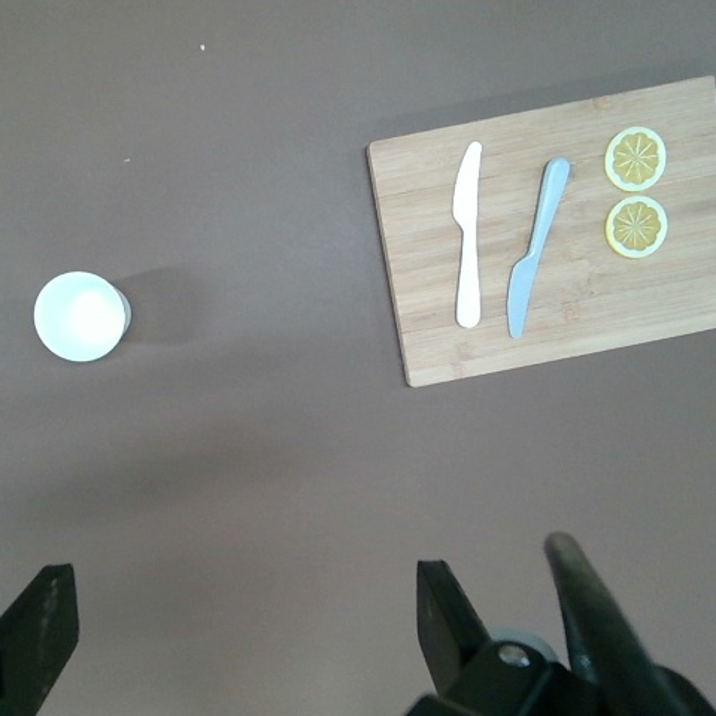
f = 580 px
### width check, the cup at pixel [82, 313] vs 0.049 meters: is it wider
yes

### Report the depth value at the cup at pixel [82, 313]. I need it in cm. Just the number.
52.4

